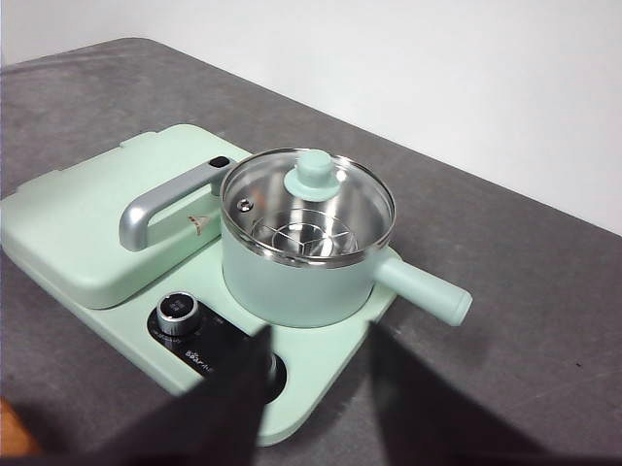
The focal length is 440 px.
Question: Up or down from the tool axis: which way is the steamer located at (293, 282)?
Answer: Shift down.

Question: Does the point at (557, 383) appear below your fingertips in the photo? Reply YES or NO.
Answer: YES.

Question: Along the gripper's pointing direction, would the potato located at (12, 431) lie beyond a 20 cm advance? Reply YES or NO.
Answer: NO

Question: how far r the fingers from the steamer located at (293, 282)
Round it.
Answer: That's about 23 cm.

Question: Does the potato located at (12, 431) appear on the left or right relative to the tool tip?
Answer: That's left.

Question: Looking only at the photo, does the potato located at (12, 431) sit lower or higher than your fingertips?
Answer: The potato located at (12, 431) is lower in the photo.

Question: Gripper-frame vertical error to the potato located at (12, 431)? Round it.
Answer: The gripper should go 17 cm down.

